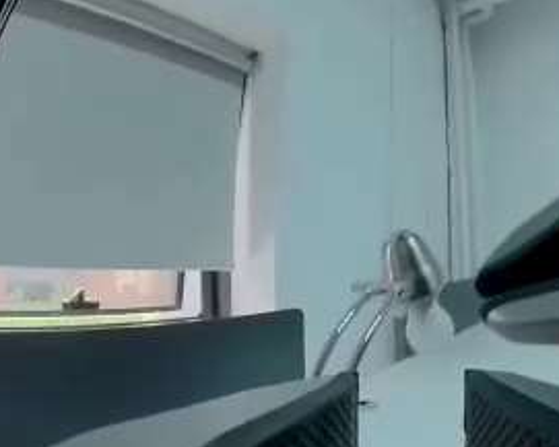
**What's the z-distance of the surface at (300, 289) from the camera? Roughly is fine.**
34 inches

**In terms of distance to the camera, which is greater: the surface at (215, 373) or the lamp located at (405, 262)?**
the surface at (215, 373)

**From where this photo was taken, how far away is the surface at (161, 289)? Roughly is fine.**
45 inches

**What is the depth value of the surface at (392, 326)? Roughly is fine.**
43 inches

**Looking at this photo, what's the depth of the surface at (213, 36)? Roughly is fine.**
37 inches

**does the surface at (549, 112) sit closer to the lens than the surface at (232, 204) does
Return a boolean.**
false

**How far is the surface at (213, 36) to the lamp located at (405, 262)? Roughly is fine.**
38 inches

